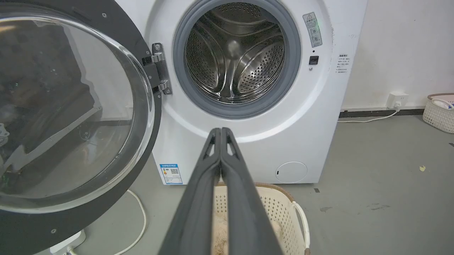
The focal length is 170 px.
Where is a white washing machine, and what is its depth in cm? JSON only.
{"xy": [284, 79], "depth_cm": 47.9}
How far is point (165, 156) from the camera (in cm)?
61.2
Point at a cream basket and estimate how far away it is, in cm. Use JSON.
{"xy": [281, 205], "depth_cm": 49.9}
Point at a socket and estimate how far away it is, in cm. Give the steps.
Location: (398, 96)
Edges: (387, 99), (407, 101)
Span in the image = √((407 − 387)² + (101 − 99)²) = 20 px
Physical span ≈ 11.2 cm
Depth = focal length × physical span ÷ span in the image = 170 × 11.2 ÷ 20 = 95.2 cm
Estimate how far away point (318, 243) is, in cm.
49.8
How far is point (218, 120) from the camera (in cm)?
55.2
